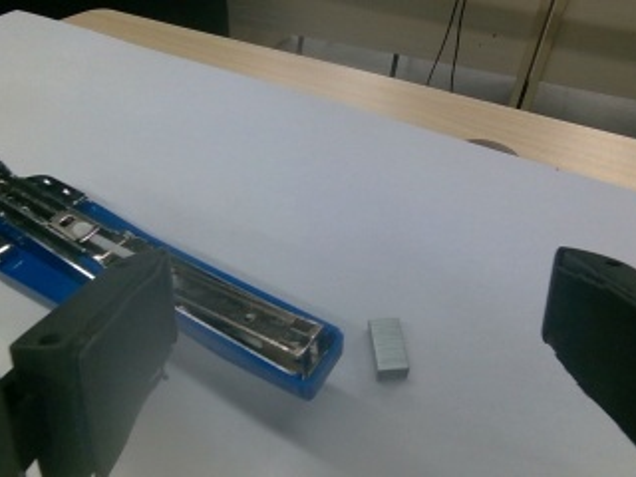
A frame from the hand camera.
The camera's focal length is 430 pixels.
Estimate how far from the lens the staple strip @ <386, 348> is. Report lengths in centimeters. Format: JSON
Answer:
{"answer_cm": 17.5}
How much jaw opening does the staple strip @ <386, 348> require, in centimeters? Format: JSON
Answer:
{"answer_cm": 1.4}
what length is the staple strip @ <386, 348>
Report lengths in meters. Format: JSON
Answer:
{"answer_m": 0.025}
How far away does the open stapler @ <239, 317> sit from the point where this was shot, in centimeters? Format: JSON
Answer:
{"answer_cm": 15.1}
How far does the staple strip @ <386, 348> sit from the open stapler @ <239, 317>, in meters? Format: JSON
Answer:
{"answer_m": 0.062}
